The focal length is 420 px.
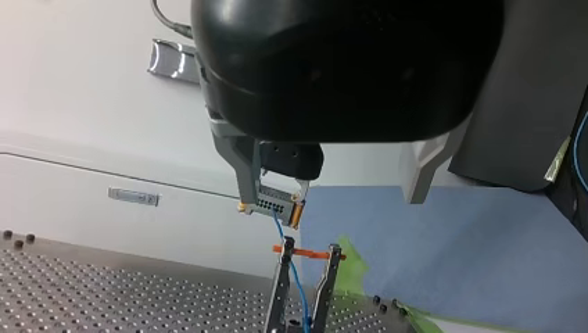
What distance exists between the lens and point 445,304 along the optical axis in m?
0.812

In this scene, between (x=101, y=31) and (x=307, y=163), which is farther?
(x=101, y=31)

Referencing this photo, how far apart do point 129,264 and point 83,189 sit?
1.790ft

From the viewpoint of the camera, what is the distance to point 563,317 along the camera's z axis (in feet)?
2.449

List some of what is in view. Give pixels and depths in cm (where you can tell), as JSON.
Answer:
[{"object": "cable", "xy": [291, 267]}, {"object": "connector", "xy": [275, 203], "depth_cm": 39.6}, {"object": "forked post clip", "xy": [325, 289], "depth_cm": 21.8}]

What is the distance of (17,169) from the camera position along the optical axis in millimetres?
1000

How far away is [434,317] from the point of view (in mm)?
647

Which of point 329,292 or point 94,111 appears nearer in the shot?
point 329,292

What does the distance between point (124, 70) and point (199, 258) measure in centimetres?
61.3

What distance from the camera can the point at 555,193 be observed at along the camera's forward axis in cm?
107.7

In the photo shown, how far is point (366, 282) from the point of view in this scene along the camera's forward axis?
86.9 centimetres

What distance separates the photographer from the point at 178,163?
4.232ft

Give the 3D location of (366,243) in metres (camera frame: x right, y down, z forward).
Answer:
(0.152, 0.143, 0.942)

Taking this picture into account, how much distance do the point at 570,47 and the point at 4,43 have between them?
1525 millimetres

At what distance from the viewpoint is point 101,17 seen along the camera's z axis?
4.012 feet

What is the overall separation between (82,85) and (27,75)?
0.153 meters

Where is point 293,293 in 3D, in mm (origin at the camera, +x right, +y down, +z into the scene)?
(-8, 161, 598)

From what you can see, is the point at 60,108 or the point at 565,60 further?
the point at 60,108
